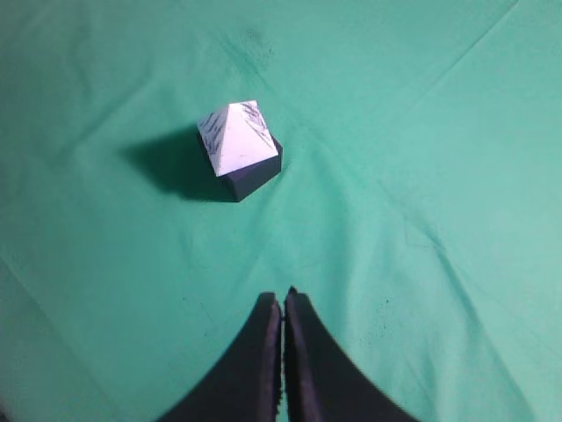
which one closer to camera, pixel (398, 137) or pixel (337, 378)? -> pixel (337, 378)
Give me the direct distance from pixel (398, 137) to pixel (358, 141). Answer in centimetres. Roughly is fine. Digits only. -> 4
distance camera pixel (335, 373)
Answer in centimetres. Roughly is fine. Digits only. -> 8
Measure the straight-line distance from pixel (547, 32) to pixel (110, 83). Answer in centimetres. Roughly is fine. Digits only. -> 53
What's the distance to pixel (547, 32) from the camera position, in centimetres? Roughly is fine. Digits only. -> 53
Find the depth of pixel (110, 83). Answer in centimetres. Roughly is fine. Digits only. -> 49
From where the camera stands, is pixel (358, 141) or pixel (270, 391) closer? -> pixel (270, 391)
